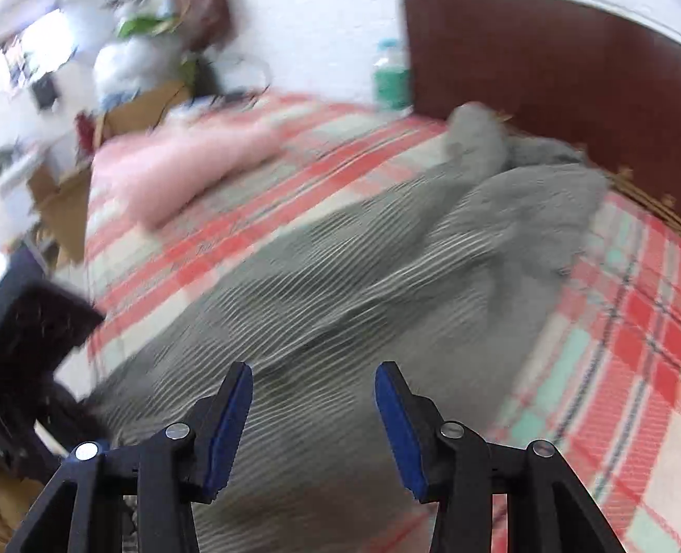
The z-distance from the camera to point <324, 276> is 8 in.
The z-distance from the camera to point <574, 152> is 12 in.
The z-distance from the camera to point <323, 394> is 6 in.
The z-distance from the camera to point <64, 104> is 53 in.
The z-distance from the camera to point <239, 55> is 33 in.
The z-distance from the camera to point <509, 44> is 13 in.
